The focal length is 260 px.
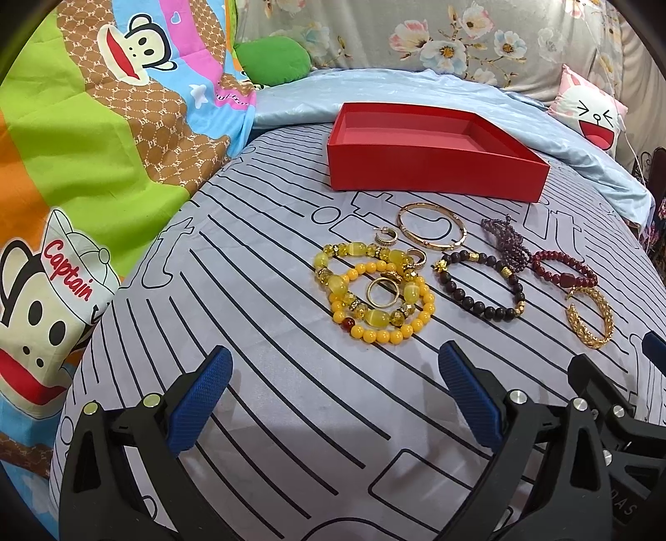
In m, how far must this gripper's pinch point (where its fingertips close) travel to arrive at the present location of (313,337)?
0.02

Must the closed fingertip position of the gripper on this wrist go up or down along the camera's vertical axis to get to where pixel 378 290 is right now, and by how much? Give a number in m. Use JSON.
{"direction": "up", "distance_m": 0.022}

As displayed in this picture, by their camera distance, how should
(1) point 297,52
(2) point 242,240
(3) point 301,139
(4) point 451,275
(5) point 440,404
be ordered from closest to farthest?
(5) point 440,404, (4) point 451,275, (2) point 242,240, (3) point 301,139, (1) point 297,52

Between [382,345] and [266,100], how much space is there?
60.2cm

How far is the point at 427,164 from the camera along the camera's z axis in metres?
0.22

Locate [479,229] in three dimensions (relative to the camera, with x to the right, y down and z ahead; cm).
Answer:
(13.1, -3.7, 20.0)

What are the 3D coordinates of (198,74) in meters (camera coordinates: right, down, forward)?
(-0.288, -0.421, 0.370)

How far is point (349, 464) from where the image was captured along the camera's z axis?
0.10 metres

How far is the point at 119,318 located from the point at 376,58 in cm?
128.6

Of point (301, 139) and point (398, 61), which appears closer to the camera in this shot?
point (301, 139)

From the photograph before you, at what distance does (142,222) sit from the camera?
240 millimetres

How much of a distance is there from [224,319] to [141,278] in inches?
4.42

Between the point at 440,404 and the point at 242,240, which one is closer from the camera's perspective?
the point at 440,404

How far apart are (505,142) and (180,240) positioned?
42.6 centimetres

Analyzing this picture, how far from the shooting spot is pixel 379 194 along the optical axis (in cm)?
24.3

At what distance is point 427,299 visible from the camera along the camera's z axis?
0.15 meters

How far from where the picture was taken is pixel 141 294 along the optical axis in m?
0.17

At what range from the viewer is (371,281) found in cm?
17.1

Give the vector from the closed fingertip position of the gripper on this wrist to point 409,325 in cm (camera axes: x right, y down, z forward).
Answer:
(4.5, -0.3, 1.1)

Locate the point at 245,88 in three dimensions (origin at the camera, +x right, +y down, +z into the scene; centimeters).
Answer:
(-24.9, -52.1, 56.5)

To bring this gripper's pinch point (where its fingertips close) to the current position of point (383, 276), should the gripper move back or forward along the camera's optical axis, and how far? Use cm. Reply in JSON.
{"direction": "forward", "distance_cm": 3.6}

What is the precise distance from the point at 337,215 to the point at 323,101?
1.199 feet

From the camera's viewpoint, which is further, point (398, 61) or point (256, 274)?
point (398, 61)

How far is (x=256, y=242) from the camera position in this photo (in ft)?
0.68

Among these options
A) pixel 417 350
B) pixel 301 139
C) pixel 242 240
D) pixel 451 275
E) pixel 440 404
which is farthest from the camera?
pixel 301 139

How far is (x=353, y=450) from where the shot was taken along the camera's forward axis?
3.96 inches

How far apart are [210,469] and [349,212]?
0.22m
